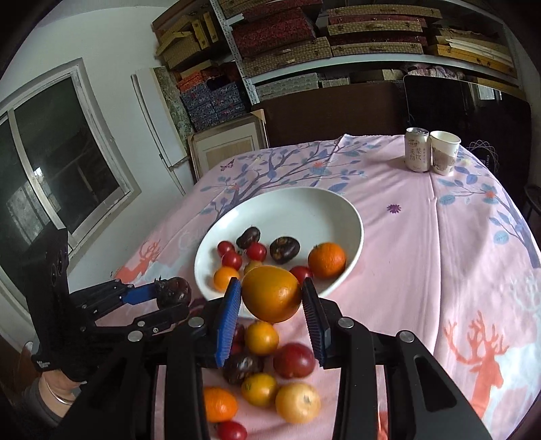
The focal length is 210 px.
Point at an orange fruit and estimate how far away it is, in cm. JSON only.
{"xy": [272, 293], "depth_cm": 11.4}
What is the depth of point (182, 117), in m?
1.396
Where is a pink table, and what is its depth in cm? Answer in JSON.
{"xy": [440, 244], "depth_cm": 22.8}
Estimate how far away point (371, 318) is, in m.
0.200
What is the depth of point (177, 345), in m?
0.064
